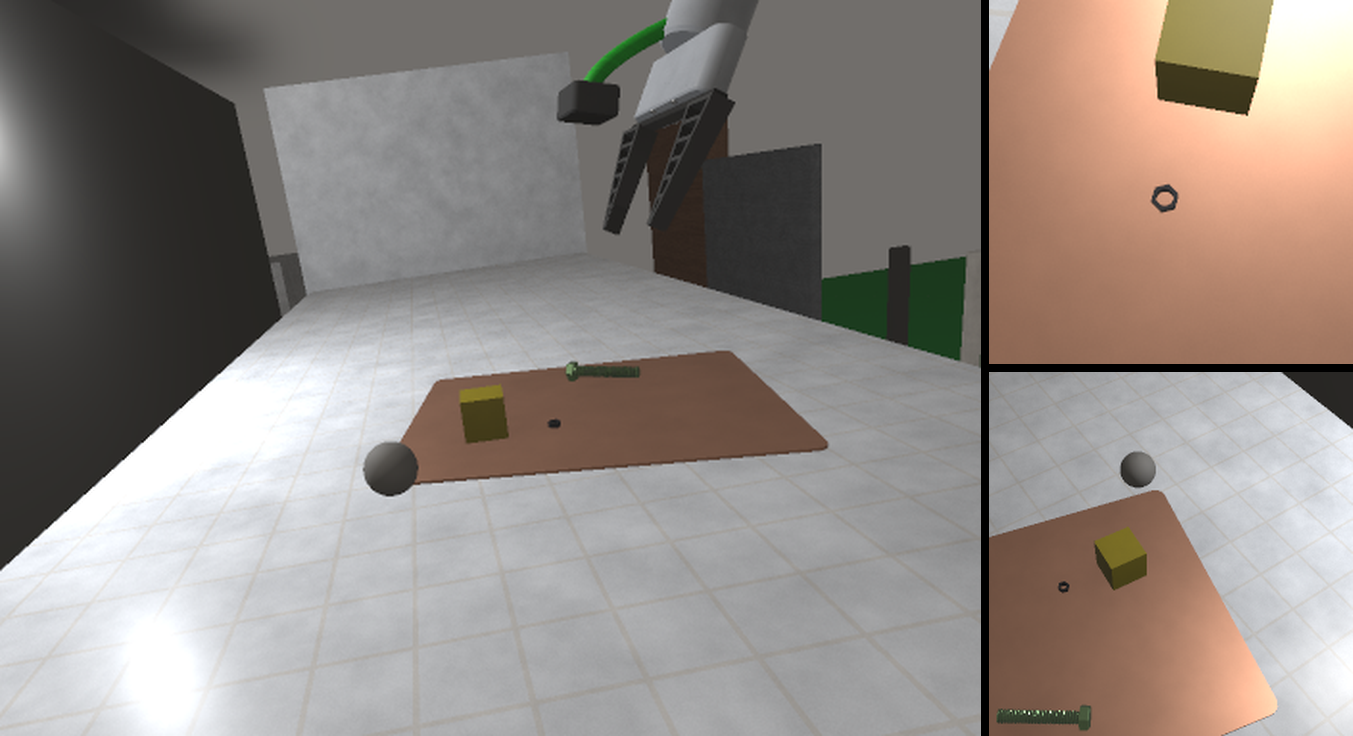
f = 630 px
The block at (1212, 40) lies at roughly 230 millimetres from the camera.
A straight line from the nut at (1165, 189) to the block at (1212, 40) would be 59 millimetres long.
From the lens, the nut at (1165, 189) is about 250 millimetres away.
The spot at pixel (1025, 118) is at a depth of 263 millimetres.
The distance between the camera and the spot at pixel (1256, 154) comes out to 258 millimetres.
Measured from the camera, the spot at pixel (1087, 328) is 241 millimetres away.
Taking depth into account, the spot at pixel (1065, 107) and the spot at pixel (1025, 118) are 17 millimetres apart.
